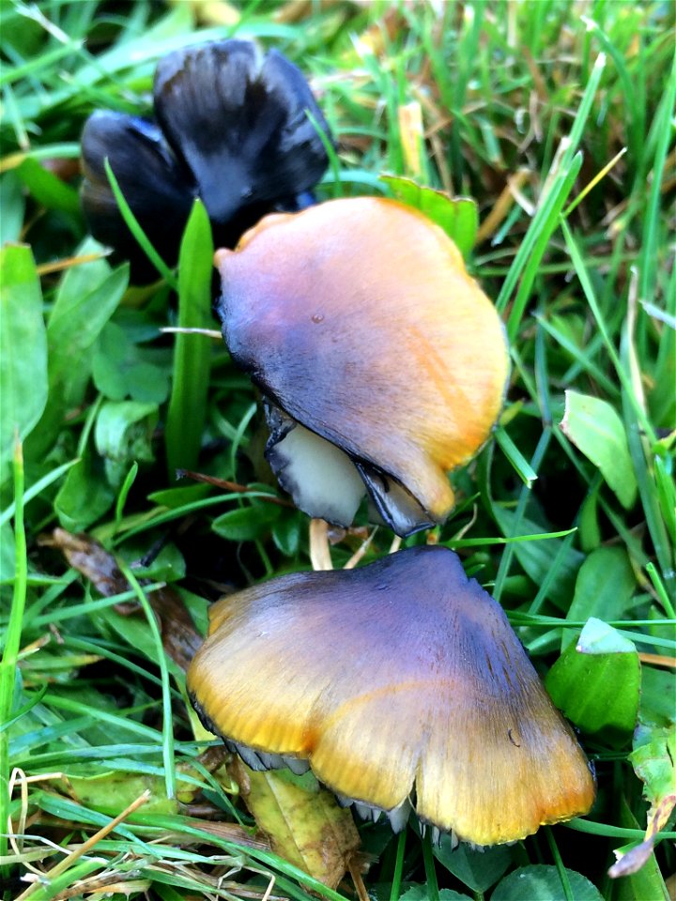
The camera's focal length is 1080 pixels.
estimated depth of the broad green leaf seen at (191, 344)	158 mm
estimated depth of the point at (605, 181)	184 mm
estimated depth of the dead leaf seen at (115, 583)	154 mm
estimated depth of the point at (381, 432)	134 mm
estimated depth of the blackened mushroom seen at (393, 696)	122 mm
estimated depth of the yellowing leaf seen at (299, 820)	136 mm
